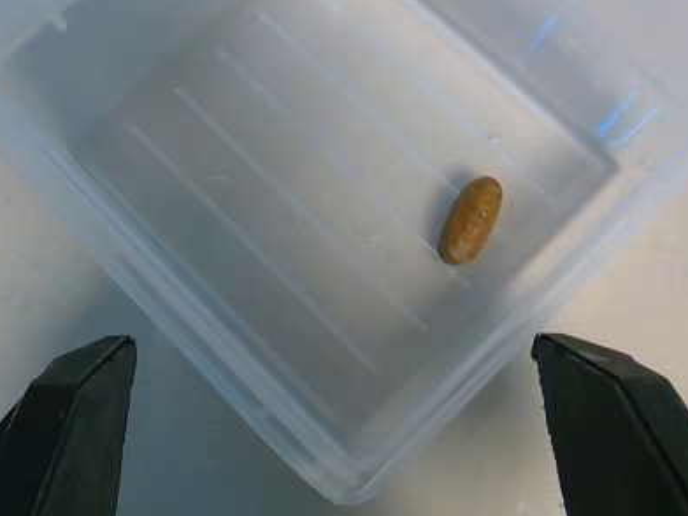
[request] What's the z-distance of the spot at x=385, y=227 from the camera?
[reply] ~15.2 cm
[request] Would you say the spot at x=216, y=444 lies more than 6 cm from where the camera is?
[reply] yes
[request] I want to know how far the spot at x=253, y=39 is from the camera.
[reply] ~16.8 cm
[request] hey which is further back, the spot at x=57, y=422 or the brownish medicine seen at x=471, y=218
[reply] the brownish medicine seen at x=471, y=218
